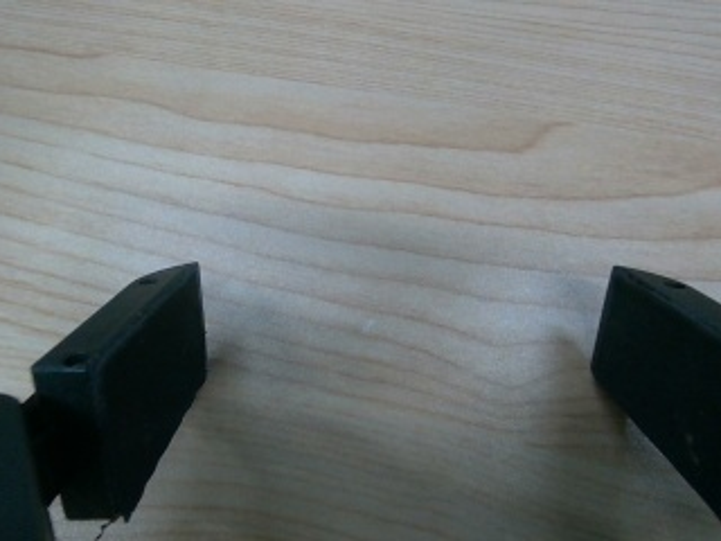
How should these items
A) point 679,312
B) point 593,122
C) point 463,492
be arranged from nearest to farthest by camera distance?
point 679,312 < point 463,492 < point 593,122

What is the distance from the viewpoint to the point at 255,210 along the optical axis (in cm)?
11.9

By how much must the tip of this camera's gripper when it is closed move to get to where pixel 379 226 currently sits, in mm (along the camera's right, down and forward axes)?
(-2, -17, 5)

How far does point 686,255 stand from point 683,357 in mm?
56

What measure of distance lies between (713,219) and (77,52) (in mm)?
181

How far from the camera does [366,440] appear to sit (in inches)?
3.75

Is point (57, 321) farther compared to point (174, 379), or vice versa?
point (57, 321)

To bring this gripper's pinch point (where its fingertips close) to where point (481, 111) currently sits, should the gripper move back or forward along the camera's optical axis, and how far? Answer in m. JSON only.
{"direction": "forward", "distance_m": 0.023}

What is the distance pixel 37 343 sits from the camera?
0.103 metres

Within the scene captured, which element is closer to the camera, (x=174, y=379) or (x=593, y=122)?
(x=174, y=379)

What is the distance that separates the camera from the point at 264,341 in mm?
104

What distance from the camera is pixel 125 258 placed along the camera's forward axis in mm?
113

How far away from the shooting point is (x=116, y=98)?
5.37 inches

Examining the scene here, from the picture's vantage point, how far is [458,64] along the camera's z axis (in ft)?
0.472

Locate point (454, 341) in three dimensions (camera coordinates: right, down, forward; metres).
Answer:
(0.020, 0.015, 0.105)

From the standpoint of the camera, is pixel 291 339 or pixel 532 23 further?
pixel 532 23

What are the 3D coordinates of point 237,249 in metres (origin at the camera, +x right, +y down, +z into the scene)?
(-0.029, -0.005, 0.114)

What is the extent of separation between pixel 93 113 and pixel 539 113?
0.123 metres

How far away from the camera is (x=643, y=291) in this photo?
0.255 ft

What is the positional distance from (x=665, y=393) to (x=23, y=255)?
0.133 meters

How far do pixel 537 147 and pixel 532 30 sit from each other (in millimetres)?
47

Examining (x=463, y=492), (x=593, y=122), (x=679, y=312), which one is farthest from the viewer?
(x=593, y=122)

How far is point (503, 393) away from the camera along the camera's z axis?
0.100 meters

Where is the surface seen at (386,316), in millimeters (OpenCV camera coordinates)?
(6, 10, 107)

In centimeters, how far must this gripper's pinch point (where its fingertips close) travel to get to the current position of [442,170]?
3.8

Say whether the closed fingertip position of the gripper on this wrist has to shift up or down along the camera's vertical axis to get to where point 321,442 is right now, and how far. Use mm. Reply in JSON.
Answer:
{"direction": "down", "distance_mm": 27}
